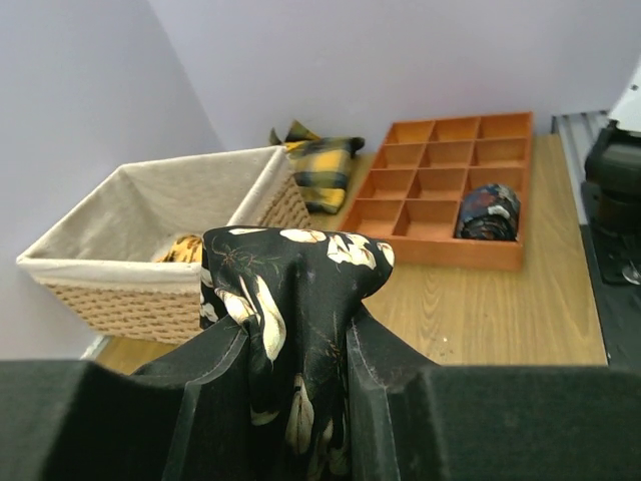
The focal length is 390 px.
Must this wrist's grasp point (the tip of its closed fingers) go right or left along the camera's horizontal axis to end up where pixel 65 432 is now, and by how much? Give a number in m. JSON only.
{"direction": "left", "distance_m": 0.016}

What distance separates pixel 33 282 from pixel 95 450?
0.695 metres

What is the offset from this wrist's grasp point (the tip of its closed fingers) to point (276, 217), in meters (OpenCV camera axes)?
(-0.060, -0.058, 0.419)

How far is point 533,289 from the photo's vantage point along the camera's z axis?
0.489 m

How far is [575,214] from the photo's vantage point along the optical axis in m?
0.555

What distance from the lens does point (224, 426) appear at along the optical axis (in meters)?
0.072

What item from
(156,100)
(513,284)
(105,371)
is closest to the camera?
(105,371)

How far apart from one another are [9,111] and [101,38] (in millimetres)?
229

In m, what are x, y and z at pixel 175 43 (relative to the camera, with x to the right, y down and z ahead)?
(-0.320, -0.438, 0.844)

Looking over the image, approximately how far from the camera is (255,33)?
30.76 inches

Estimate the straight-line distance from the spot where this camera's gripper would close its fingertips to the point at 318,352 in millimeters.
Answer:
55

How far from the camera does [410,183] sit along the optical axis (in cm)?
65.4

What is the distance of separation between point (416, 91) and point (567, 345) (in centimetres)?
54.1

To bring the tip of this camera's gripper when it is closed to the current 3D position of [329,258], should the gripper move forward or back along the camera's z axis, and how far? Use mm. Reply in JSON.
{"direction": "back", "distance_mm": 40}

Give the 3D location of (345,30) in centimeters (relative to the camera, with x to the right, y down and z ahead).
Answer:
(4.1, -40.1, 72.8)

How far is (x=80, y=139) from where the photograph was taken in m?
0.663

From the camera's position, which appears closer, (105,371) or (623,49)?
(105,371)

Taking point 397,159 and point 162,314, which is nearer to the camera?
point 162,314

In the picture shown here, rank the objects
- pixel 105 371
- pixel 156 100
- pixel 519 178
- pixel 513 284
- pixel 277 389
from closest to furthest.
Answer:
pixel 105 371 < pixel 277 389 < pixel 513 284 < pixel 519 178 < pixel 156 100

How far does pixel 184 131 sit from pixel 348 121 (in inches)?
14.57

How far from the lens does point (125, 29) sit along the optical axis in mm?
744

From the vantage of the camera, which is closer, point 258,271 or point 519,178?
point 258,271

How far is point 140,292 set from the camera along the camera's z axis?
0.499 m

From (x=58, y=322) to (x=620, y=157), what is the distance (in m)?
0.805

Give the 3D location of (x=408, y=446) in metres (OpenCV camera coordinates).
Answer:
(0.009, 0.021, 0.041)

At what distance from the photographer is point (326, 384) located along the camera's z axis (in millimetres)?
93

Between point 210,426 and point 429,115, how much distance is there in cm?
82.0
